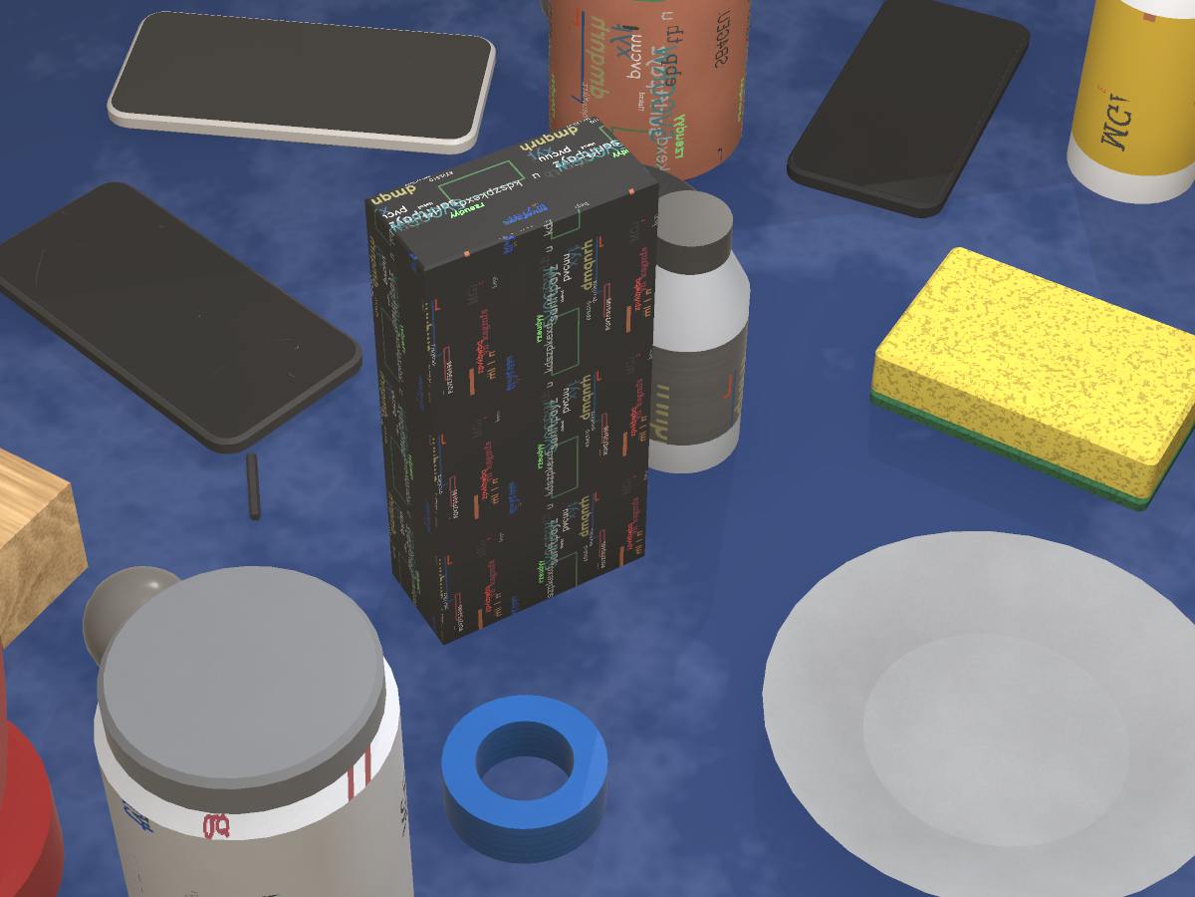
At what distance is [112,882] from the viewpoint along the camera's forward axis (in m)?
0.766

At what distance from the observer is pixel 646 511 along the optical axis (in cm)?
88.1

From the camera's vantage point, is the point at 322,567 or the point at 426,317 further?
the point at 322,567

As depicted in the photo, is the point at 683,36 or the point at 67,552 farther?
the point at 683,36

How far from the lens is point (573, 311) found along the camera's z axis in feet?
2.490

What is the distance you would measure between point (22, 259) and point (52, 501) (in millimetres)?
174

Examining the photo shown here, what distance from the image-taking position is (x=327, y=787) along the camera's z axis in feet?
2.109

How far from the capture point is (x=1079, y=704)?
0.816 metres

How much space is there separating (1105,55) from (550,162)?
32.0 centimetres

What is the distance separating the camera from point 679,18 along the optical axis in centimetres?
94.5

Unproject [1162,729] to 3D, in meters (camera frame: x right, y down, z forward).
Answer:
(0.188, 0.093, 0.803)

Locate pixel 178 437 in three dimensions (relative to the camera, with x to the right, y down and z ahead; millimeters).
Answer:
(-157, -4, 905)

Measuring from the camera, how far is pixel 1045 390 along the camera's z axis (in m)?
0.889

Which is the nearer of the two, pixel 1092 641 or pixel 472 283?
pixel 472 283

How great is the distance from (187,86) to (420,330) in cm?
35.3

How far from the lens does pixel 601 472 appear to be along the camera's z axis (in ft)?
2.691

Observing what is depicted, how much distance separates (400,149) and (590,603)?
0.864ft

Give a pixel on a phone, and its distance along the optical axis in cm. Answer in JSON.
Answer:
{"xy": [304, 83], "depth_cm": 104.4}
